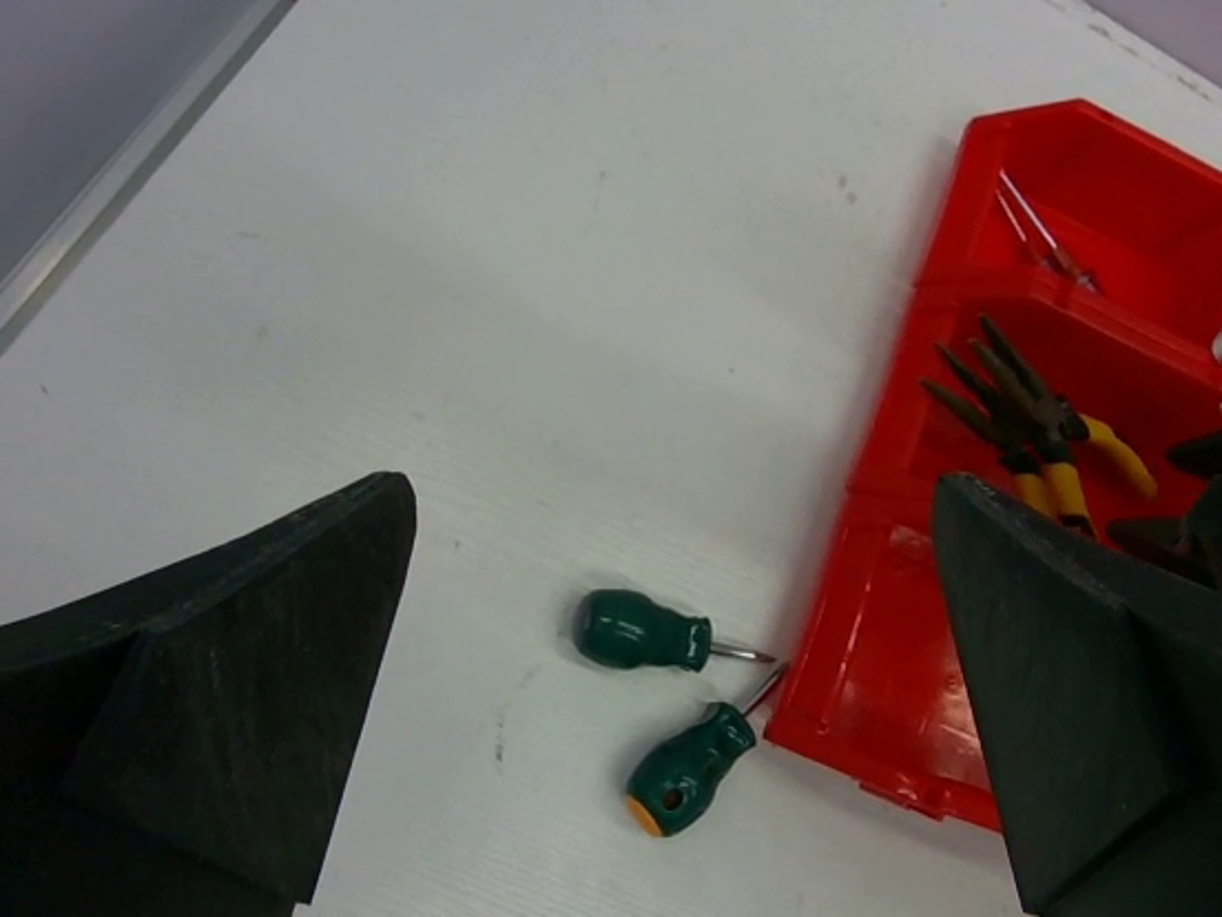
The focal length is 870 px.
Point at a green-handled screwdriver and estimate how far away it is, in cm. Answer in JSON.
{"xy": [669, 794], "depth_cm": 34.9}
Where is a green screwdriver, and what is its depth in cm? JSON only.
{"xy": [625, 630], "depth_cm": 36.2}
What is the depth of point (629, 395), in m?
0.423
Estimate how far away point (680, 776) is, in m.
0.352
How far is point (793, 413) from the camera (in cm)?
44.5
